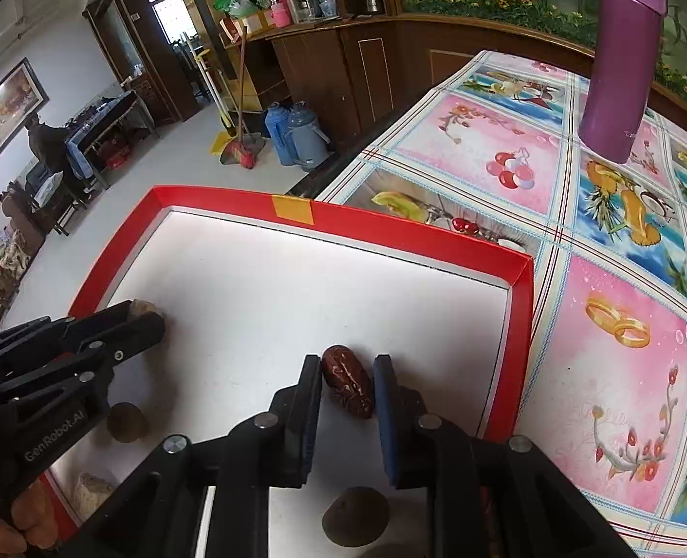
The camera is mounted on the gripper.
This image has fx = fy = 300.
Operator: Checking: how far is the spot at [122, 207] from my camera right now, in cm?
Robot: about 198.3 cm
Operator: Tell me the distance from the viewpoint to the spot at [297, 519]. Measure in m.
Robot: about 0.096 m
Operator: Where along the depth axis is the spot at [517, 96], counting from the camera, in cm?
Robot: about 25.9 cm
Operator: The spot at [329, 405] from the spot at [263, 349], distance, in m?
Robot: about 0.043 m
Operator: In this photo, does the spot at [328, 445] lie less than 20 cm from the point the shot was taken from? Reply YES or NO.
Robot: YES
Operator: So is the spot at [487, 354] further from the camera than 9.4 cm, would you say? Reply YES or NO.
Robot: YES
